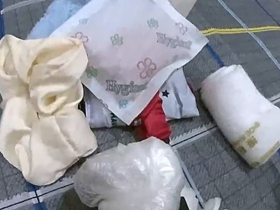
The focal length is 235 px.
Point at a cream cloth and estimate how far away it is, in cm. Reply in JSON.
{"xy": [43, 109], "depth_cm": 12.9}
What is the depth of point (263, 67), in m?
0.249
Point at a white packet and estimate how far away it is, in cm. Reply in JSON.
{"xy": [137, 55], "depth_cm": 15.1}
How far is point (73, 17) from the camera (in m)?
0.144
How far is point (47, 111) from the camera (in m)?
0.130
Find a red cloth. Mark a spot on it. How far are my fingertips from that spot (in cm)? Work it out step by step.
Where the fingertips would meet: at (135, 200), depth ≈ 13.1 cm
Red cloth: at (155, 120), depth ≈ 16.2 cm
Forward = object depth - fingertip depth = 16.2 - 13.1 = 3.1 cm
Right of the fingertips ≈ 1.3 cm
Down from the fingertips ≈ -4.8 cm
Straight-line distance = √(forward² + right² + down²) = √(3.1² + 1.3² + (-4.8)²) = 5.9 cm
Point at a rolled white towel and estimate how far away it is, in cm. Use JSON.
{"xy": [246, 114], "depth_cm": 16.8}
